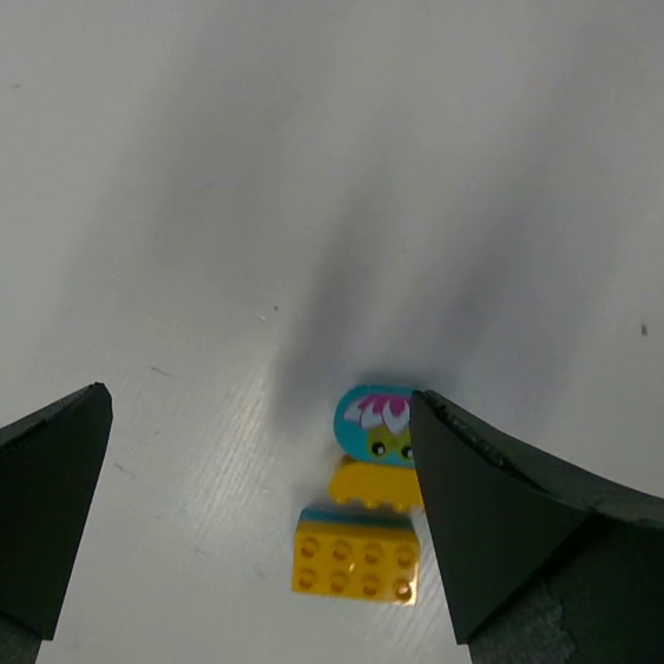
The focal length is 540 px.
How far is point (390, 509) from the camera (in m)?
0.300
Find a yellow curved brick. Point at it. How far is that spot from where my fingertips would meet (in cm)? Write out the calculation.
Where the fingertips would meet: pixel (258, 399), depth ≈ 14.9 cm
Yellow curved brick: pixel (375, 484), depth ≈ 27.7 cm
Forward = object depth − fingertip depth = 27.7 − 14.9 = 12.8 cm
Right of the fingertips ≈ 5.5 cm
Down from the fingertips ≈ 5.9 cm
Total distance = √(forward² + right² + down²) = √(12.8² + 5.5² + 5.9²) = 15.1 cm
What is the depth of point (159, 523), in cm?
32.4
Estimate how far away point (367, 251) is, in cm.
31.2
